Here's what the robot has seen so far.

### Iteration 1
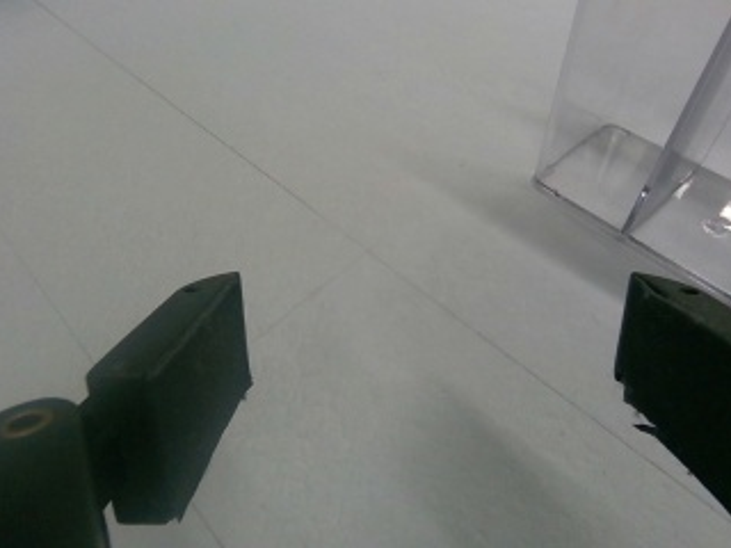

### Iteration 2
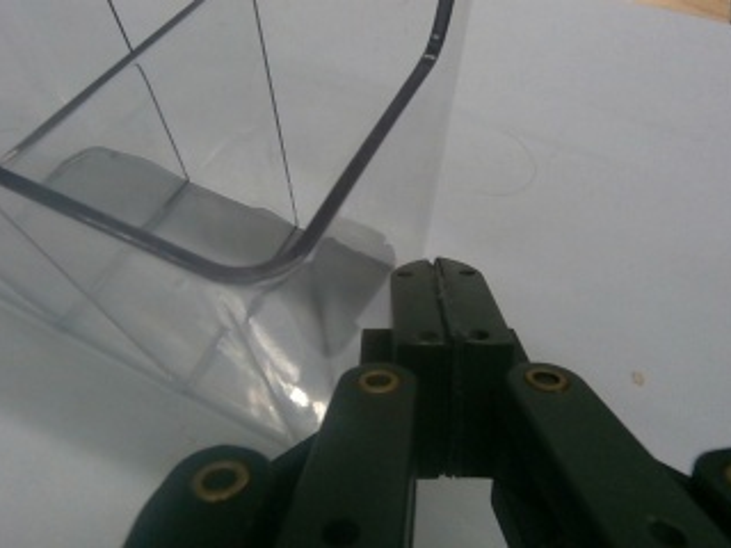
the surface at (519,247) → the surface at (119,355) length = 12.2 cm
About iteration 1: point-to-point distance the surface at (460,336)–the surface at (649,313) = 7.7 cm
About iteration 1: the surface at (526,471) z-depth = 13.3 cm
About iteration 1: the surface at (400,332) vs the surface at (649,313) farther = the surface at (400,332)
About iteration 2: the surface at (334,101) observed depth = 20.0 cm
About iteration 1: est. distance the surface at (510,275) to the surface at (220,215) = 11.4 cm
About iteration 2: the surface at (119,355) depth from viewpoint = 13.9 cm
